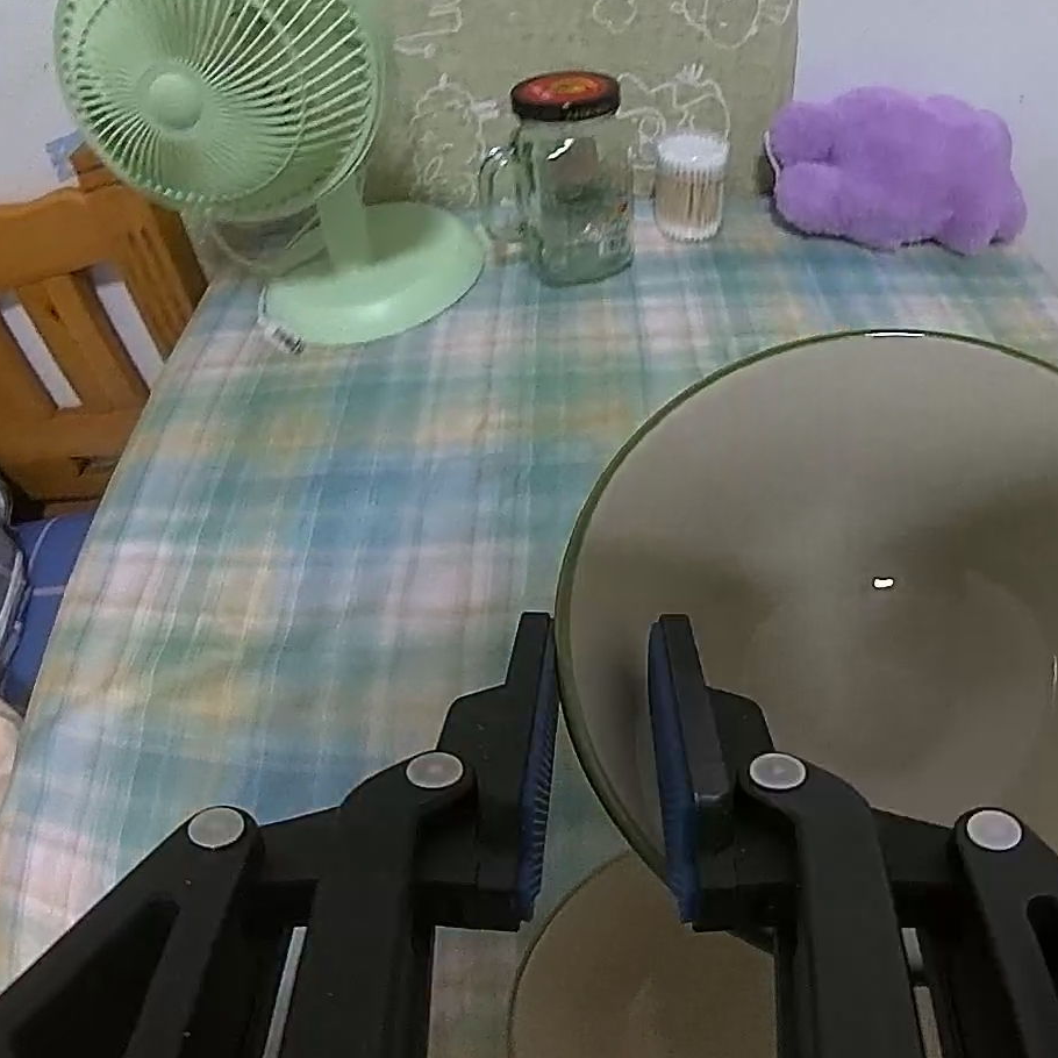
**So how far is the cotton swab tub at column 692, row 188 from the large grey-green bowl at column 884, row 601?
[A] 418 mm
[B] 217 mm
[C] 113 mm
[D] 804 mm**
[A]

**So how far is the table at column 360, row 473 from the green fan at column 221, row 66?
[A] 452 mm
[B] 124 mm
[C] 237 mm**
[C]

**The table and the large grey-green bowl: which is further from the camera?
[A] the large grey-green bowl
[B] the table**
[B]

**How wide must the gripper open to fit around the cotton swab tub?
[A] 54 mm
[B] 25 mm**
[A]

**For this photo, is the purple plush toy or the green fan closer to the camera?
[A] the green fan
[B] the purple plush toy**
[A]

